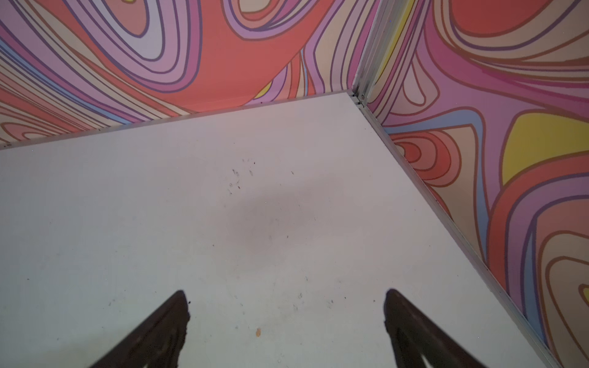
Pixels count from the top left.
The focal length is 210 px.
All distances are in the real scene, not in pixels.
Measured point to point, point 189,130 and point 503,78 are 50 centimeters apart.
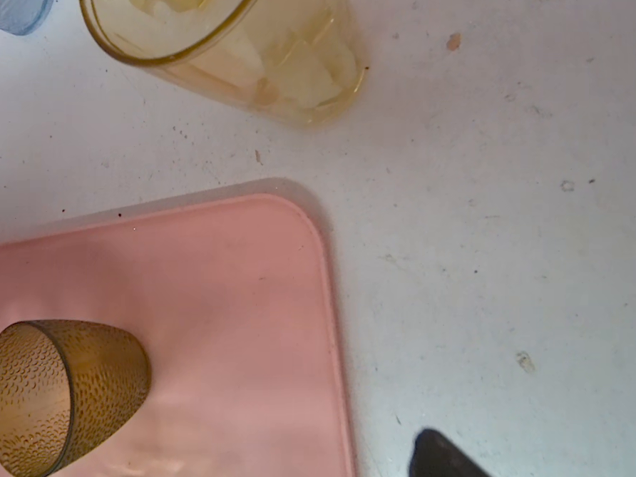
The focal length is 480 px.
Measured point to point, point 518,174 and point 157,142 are 20 centimeters apart.
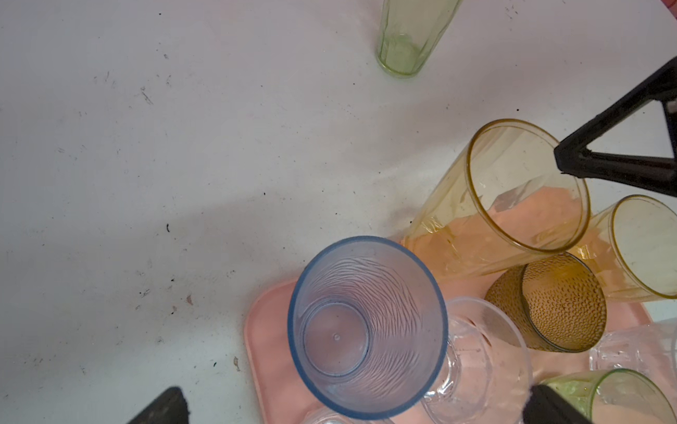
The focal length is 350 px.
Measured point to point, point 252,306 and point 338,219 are 11 centimeters apart.
